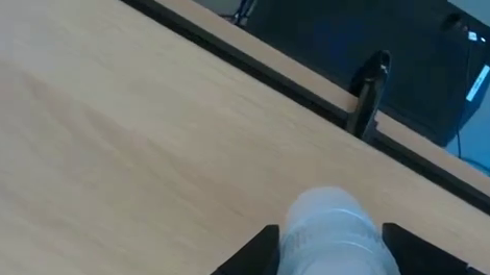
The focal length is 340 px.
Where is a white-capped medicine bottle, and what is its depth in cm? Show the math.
Position in the image: (336, 268)
Endpoints: (278, 266), (398, 266)
Size in pixels = 398 - 278 = 120 px
Actual size ≈ 2.9 cm
Depth = focal length * actual size / size in pixels = 340 * 2.9 / 120 = 8.2 cm
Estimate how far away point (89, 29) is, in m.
0.15
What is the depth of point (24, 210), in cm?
16.0
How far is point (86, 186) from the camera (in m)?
0.16
